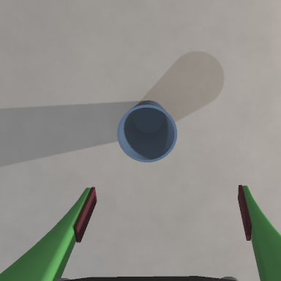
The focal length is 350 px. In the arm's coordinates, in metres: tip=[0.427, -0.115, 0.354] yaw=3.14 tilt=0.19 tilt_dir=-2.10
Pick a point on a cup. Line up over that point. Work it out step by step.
Cup: pixel (147, 132)
Going straight down, the gripper lands at: (158, 83)
Offset right in the picture ≈ -0.018 m
Offset up in the picture ≈ -0.065 m
Picture right, in the arm's axes = (cos(yaw), sin(yaw)) = (cos(3.14), sin(3.14)) = (-1.000, 0.002)
Picture up, in the arm's axes = (-sin(yaw), cos(yaw)) = (-0.002, -1.000)
Move = offset right × picture right + offset up × picture up = -0.018 × (-1.000, 0.002) + (-0.065) × (-0.002, -1.000) = (0.018, 0.065) m
Target = tip + move = (0.427, -0.115) + (0.018, 0.065) = (0.445, -0.050) m
Distance to move = √(0.018² + 0.065²) = 0.067 m
Lined up already (within 0.02 m)? 0.067 ≥ 0.02, so no
